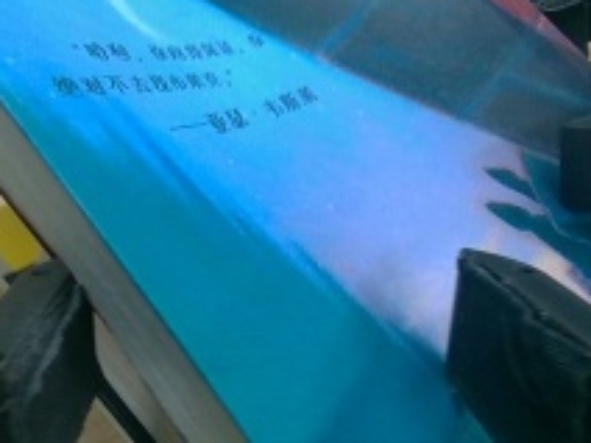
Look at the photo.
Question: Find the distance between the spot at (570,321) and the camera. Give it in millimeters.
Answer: 79

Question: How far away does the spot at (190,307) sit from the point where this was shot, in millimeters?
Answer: 80

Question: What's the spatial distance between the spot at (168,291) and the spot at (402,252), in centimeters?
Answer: 4.9

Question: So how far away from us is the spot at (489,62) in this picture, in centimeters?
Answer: 18.4

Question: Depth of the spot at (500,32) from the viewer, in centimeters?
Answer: 19.5

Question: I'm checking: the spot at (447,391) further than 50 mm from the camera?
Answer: Yes

